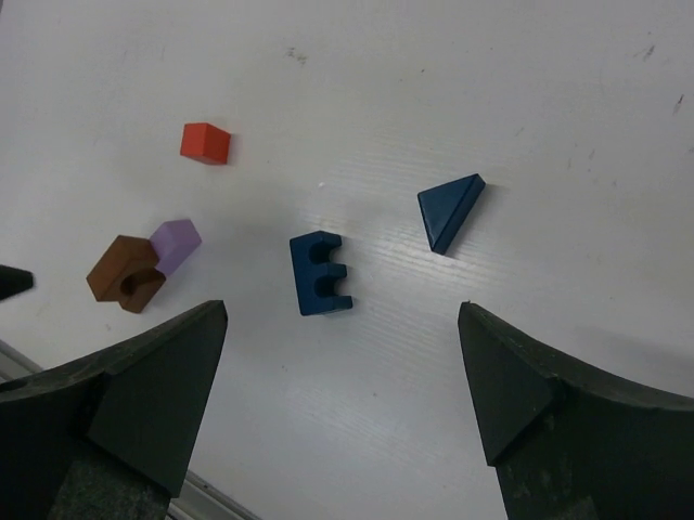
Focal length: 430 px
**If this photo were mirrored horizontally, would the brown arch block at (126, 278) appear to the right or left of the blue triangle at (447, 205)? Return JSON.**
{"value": "right"}

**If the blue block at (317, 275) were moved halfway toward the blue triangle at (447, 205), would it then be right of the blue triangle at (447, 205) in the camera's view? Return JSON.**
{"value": "no"}

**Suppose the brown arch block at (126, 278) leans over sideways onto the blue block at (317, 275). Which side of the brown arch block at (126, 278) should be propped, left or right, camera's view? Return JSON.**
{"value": "right"}

